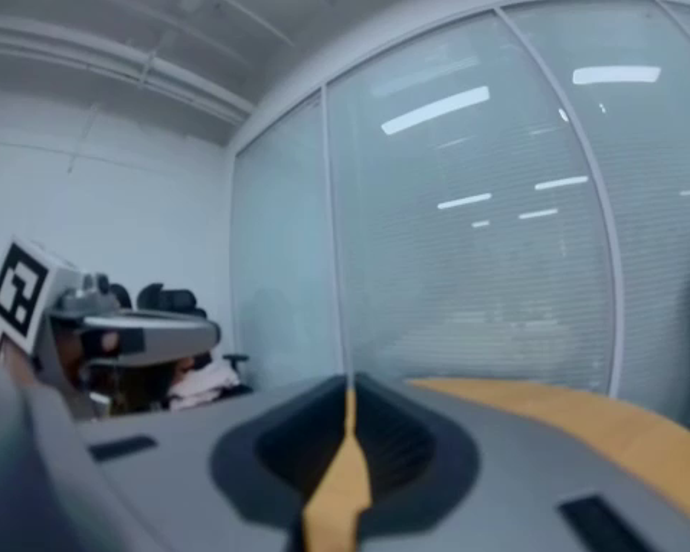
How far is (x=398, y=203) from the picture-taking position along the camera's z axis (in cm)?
85.2

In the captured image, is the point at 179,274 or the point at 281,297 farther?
the point at 179,274

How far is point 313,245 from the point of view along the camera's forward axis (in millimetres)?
1134

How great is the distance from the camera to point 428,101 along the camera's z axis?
29.76 inches

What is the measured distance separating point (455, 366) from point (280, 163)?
59.72 inches

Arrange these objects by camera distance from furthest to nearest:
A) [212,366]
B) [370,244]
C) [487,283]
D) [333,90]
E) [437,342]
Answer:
1. [212,366]
2. [333,90]
3. [370,244]
4. [437,342]
5. [487,283]

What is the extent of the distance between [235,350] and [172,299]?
65.3cm

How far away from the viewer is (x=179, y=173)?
1524 millimetres

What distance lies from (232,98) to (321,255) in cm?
171.6

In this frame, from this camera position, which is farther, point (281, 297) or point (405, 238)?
point (281, 297)

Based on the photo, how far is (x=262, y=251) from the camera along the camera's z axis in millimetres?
1416

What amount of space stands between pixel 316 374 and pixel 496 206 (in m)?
1.131

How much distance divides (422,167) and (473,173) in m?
0.200

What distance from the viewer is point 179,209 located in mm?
1523

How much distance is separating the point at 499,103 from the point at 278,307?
149.8 centimetres

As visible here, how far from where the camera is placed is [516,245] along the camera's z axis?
0.595 meters

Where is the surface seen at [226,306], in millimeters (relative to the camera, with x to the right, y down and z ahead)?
(-986, 255, 1679)

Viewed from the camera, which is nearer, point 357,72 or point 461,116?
point 461,116

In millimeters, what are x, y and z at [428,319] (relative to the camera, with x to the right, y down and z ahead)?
(312, 163, 774)

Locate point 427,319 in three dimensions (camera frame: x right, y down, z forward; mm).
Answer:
(308, 163, 778)

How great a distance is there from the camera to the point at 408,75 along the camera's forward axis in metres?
0.801

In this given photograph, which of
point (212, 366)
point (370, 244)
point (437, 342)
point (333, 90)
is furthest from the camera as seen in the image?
point (212, 366)

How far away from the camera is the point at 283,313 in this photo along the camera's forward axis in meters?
1.278
